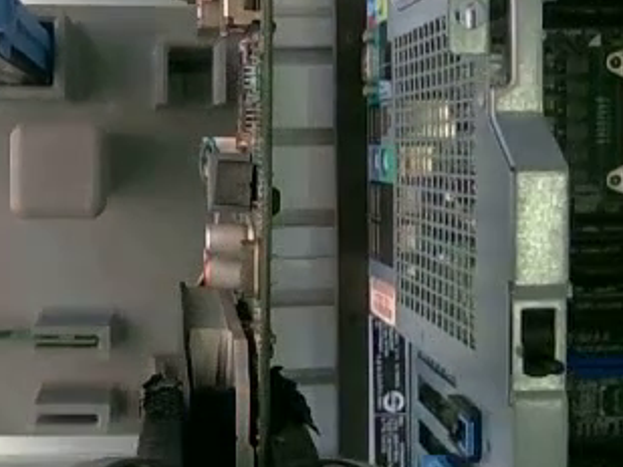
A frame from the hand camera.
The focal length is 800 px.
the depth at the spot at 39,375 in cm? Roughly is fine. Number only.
37
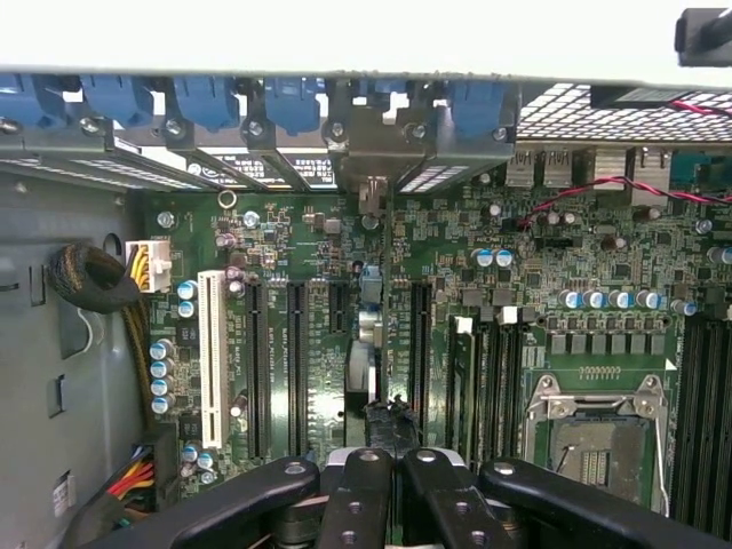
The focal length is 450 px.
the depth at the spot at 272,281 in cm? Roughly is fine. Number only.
22
